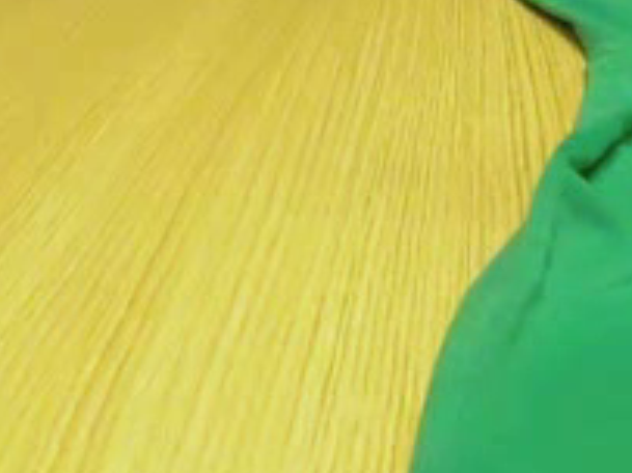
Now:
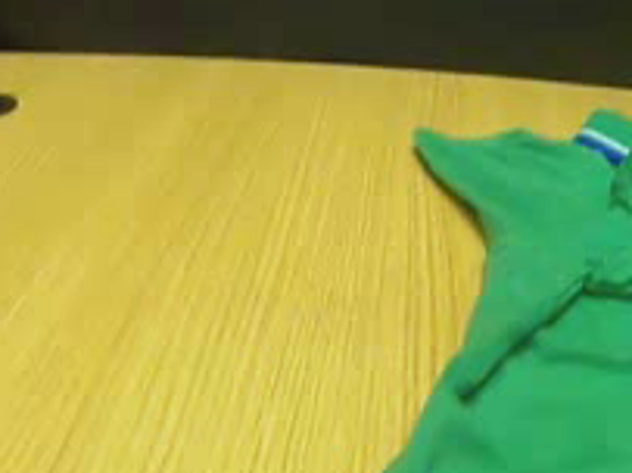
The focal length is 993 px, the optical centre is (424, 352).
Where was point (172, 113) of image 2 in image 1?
out of view
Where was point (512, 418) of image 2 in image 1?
[630, 195]
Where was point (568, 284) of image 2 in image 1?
out of view
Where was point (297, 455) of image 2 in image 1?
[412, 236]
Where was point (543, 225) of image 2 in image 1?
out of view
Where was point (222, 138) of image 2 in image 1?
out of view
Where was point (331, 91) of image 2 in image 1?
out of view
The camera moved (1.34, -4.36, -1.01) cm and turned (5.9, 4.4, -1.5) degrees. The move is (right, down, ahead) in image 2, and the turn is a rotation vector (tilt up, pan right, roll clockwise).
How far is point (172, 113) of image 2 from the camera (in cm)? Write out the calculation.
Match in image 1: out of view, so can't triangulate
Depth by eye ≈ 55.9 cm
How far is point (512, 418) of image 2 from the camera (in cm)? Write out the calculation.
Match in image 1: (630, 195)
Lens distortion: too large to triangulate
Depth by eye ≈ 31.0 cm
